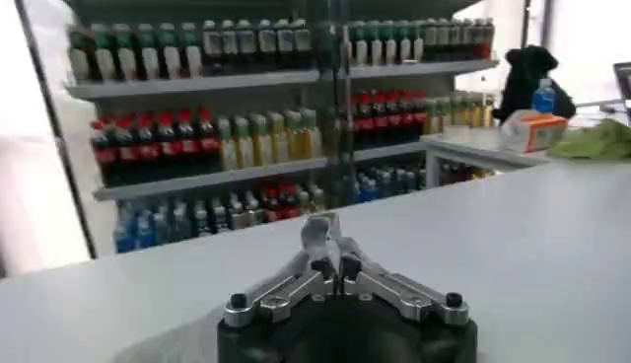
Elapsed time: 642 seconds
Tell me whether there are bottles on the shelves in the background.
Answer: Yes, there are.
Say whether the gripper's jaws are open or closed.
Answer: Closed
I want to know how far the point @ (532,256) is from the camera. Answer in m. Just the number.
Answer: 0.42
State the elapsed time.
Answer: 642 seconds
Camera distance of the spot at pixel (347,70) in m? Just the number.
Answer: 1.22
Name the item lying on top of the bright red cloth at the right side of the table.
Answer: The crumpled cloth-like item at the right is green, not red, and nothing is clearly lying on top of it.
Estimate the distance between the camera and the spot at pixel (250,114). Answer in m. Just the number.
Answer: 1.39
